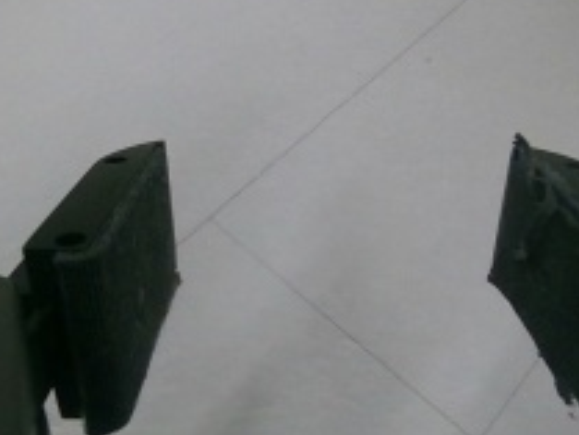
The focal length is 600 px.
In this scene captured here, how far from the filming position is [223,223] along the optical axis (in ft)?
0.563

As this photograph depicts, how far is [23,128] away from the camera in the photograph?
189 mm

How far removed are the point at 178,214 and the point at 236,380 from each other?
2.05 inches

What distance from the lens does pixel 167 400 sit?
145mm

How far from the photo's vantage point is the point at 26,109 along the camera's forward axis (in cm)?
19.3

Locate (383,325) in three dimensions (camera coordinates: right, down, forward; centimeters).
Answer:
(2.5, 2.8, 15.5)

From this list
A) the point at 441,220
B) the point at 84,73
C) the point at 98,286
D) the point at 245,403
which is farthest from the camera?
the point at 84,73

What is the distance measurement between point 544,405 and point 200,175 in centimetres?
11.2

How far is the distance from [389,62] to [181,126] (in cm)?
7.3

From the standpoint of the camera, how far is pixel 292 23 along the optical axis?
0.215 metres

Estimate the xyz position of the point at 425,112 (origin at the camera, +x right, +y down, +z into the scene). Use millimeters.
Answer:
(44, -34, 194)

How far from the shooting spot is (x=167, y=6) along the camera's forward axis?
0.219 metres

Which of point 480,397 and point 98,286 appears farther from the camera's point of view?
point 480,397

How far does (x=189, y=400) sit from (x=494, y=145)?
0.389ft

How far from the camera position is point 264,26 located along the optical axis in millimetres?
214

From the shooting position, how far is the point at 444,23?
216 mm

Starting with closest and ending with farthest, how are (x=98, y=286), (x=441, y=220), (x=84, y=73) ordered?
(x=98, y=286) < (x=441, y=220) < (x=84, y=73)

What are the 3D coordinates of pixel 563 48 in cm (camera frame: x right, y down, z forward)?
(9.5, -5.9, 21.0)

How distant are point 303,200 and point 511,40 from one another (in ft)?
0.328

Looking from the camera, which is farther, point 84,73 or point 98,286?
point 84,73

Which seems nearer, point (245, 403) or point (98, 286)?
point (98, 286)

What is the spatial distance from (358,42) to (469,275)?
0.093 metres

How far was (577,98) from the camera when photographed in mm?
198
